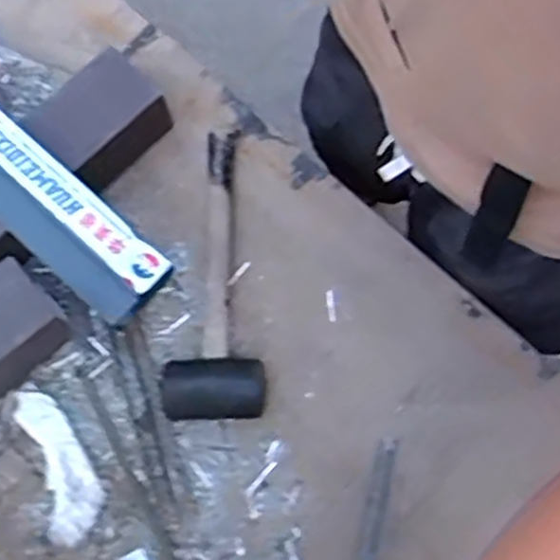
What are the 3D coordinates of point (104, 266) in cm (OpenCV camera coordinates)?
(-15.7, -1.2, 66.9)

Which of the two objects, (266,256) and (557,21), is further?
(266,256)

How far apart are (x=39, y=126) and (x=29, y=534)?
1.305 feet

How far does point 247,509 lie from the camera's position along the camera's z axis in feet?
2.417

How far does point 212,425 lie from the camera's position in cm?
75.6

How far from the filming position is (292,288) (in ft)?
2.581

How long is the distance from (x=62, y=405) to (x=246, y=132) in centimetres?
34.8

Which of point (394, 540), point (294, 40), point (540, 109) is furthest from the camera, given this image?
point (294, 40)

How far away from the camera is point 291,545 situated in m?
0.726

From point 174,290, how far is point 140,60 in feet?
0.884

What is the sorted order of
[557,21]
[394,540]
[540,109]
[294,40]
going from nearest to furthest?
[557,21], [540,109], [394,540], [294,40]

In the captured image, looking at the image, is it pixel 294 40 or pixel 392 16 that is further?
pixel 294 40

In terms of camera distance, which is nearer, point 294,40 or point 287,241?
point 287,241

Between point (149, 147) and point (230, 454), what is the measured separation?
0.340 m

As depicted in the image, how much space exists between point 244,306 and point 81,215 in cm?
20.0

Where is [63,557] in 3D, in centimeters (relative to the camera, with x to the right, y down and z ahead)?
(-20.8, 26.6, 72.5)

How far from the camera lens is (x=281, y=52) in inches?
64.25

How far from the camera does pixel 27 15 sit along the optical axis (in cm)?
85.7

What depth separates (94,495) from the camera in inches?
29.00

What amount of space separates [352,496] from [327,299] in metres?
0.195

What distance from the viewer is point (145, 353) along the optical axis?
0.778m

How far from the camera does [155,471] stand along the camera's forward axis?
2.444ft

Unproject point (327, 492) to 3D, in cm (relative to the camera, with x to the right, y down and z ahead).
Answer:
(4.6, 20.6, 73.9)
